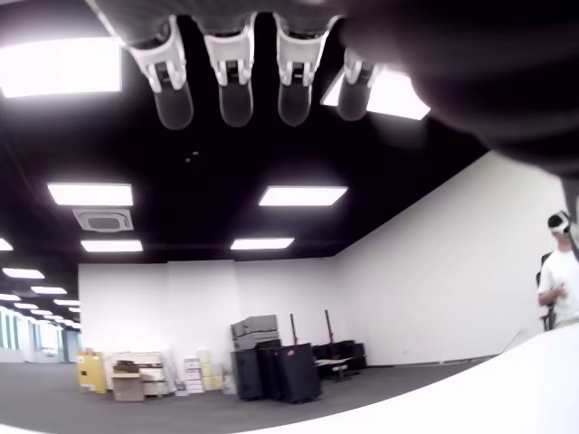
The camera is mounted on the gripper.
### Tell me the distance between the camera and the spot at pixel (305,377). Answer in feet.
Roughly 10.8 ft

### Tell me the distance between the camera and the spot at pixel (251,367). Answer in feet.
Roughly 12.3 ft

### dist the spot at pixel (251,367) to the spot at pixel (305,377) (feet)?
Roughly 2.3 ft

